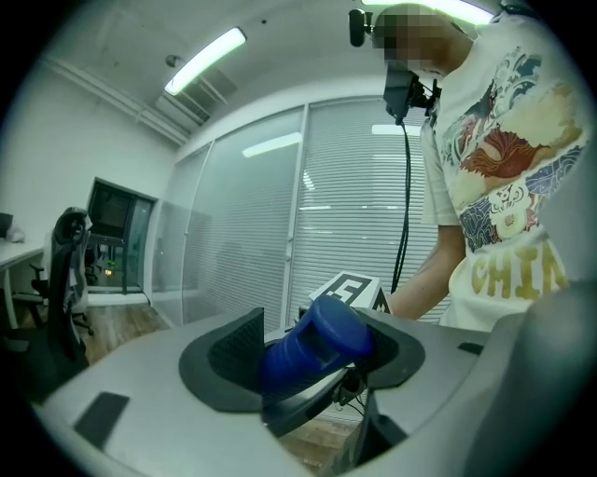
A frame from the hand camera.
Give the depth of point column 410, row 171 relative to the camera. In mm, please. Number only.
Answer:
752
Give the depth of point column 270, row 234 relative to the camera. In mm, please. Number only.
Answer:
1000
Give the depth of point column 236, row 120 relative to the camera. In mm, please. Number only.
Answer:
1510
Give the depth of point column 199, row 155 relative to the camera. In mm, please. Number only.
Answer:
1690
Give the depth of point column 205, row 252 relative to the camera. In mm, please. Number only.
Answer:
1230
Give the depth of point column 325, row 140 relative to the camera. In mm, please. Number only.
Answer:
1001
